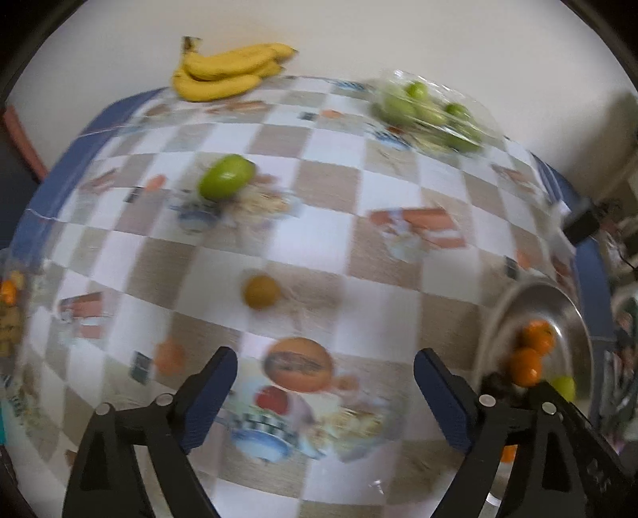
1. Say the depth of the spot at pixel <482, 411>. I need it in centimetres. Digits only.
6.2
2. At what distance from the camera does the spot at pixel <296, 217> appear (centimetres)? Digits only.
21.4
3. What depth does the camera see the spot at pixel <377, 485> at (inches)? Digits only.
5.4
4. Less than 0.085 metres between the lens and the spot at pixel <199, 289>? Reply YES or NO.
NO
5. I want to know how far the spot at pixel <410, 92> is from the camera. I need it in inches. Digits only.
11.0
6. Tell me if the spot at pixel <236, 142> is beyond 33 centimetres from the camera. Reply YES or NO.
NO
